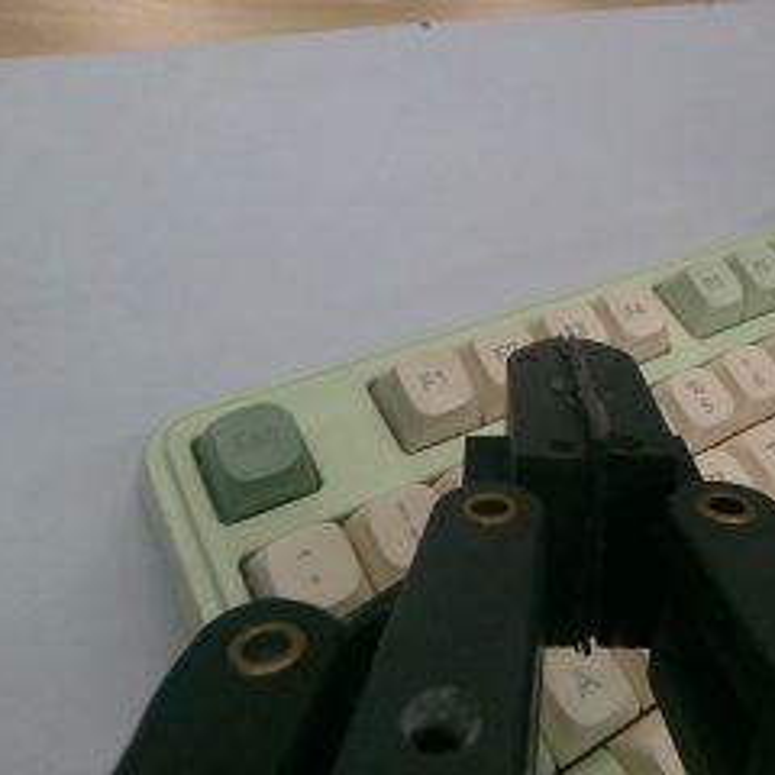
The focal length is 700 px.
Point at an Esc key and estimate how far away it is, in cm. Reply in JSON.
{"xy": [256, 456], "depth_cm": 12.8}
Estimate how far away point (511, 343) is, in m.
0.156
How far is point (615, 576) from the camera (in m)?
0.079
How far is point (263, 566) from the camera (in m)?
0.118
